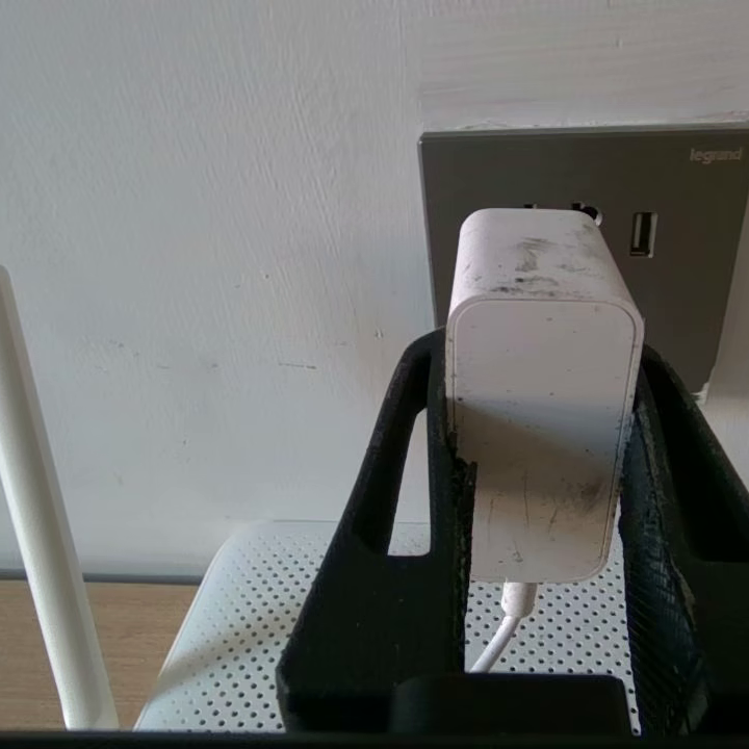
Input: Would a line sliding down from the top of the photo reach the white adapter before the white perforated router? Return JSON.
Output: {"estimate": "yes"}
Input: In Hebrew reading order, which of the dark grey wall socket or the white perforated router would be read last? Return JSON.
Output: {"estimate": "the white perforated router"}
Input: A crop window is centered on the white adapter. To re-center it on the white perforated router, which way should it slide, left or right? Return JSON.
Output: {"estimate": "left"}
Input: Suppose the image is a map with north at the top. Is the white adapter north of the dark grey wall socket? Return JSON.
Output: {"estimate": "no"}
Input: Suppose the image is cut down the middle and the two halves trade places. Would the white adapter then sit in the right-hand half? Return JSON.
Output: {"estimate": "no"}
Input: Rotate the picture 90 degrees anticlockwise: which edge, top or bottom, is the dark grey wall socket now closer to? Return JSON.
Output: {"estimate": "top"}
